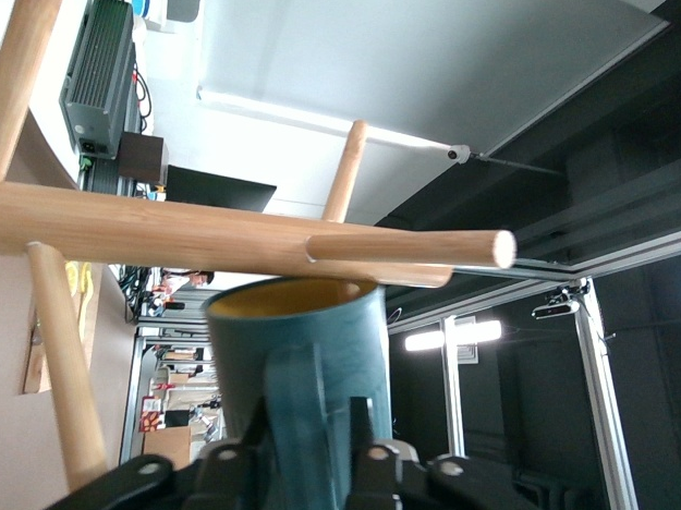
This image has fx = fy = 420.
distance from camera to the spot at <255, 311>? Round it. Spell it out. eight inches
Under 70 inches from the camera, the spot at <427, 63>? nope
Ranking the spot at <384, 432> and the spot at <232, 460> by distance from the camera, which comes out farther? the spot at <384, 432>
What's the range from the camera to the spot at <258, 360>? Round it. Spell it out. six inches
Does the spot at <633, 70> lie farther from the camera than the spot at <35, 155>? yep
